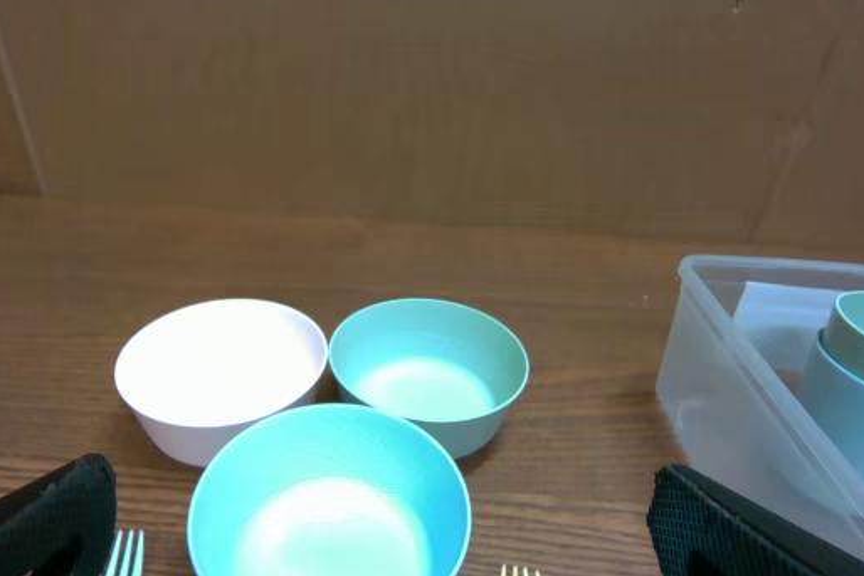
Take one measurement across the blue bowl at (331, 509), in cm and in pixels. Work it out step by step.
Actual span ≈ 11.9 cm
Edges: (194, 497), (468, 497)
Span in the image = 468 − 194 = 274 px
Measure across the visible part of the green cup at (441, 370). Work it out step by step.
Actual span ≈ 11.8 cm
Edges: (345, 320), (509, 405)
Span in the image = √((509 − 345)² + (405 − 320)²) = 185 px
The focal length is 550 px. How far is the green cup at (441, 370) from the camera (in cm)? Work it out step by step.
Distance from the camera = focal length × actual span / span in the image = 550 × 11.8 / 185 = 35.1 cm
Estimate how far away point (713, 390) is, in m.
0.297
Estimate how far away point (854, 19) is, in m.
0.493
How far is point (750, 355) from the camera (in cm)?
25.9
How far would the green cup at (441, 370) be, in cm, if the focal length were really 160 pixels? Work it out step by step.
Distance from the camera = focal length × actual span / span in the image = 160 × 11.8 / 185 = 10.2 cm
